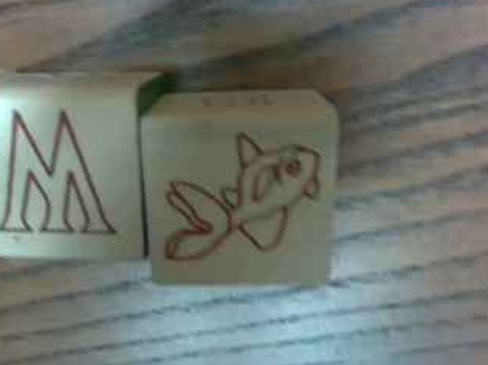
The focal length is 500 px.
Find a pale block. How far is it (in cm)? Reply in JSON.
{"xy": [240, 146], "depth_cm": 7.7}
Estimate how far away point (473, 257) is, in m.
0.112
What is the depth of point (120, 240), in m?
0.084
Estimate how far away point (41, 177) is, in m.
0.081
